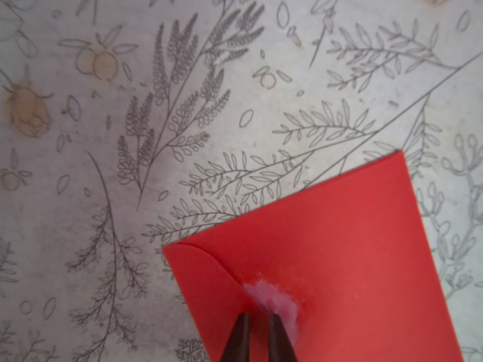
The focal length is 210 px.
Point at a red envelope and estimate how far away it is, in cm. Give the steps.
Position in the image: (330, 251)
Opposite edges: (201, 336), (435, 268)
Apparent span = √((435 - 201)² + (336 - 268)²) = 244 px
Physical span ≈ 10.6 cm
Depth = focal length · physical span / apparent span = 210 · 10.6 / 244 = 9.1 cm
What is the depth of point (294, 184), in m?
0.089
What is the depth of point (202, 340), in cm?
9.8
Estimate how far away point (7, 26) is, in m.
0.083
